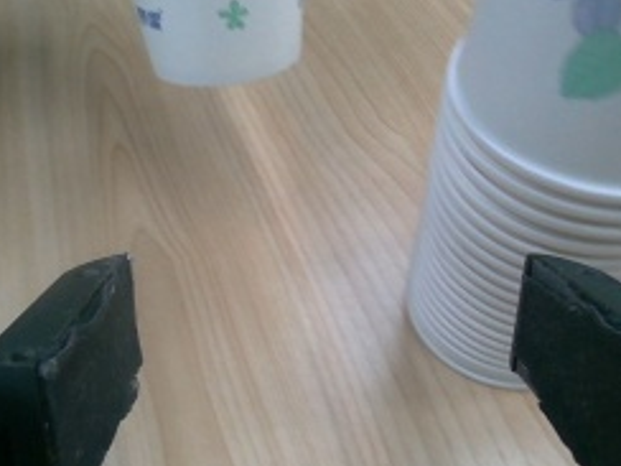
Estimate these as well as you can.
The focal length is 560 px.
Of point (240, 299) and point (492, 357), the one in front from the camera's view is point (492, 357).
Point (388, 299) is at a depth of 21.6 cm.
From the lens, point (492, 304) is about 15.7 cm away.
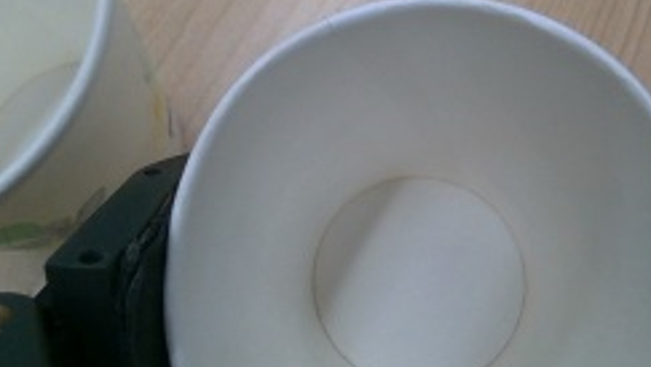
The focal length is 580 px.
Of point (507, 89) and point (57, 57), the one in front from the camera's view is point (507, 89).
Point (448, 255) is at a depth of 13.2 cm.
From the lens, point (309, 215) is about 11.8 cm away.
